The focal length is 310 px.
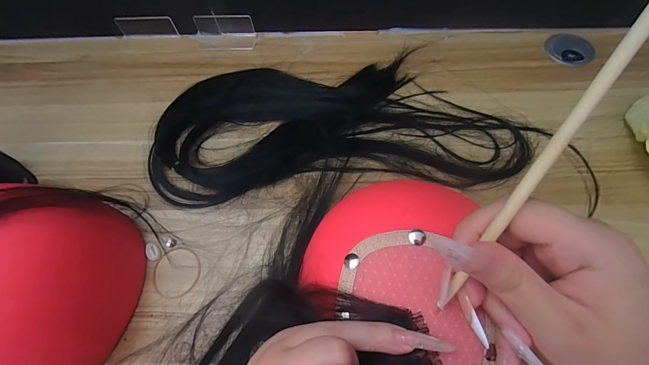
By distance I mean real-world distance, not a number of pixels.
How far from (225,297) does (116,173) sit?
0.202 metres

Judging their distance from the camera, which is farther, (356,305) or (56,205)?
(56,205)

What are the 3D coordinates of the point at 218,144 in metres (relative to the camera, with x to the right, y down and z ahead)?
(-0.124, -0.045, 0.359)

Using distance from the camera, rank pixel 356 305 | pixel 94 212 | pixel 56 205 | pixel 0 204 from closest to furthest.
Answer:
pixel 356 305 < pixel 0 204 < pixel 56 205 < pixel 94 212

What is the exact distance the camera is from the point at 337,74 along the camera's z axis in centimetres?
40.0

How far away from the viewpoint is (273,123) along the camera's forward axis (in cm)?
37.2

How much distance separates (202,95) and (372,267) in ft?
1.068

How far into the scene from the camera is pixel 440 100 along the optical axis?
37.5 cm

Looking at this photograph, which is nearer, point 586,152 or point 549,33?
point 586,152

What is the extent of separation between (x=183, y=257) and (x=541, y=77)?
1.524ft

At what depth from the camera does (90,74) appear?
426 mm

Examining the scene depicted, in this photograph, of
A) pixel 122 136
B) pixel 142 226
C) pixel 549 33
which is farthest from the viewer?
pixel 549 33

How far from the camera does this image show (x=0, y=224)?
20.8 cm

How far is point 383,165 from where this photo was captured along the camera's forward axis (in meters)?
0.335

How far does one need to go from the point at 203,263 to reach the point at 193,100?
21.0 cm

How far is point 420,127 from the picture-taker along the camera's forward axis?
35.8 centimetres

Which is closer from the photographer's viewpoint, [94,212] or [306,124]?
[94,212]

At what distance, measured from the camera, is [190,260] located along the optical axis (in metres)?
0.301

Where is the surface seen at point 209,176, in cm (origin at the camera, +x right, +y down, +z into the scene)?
(-12.5, -0.6, 33.2)

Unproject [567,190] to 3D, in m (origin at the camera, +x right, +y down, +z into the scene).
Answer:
(0.252, 0.008, 0.316)

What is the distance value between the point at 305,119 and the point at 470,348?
28.3cm

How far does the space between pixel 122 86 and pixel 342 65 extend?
0.298m

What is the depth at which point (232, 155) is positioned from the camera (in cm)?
34.9
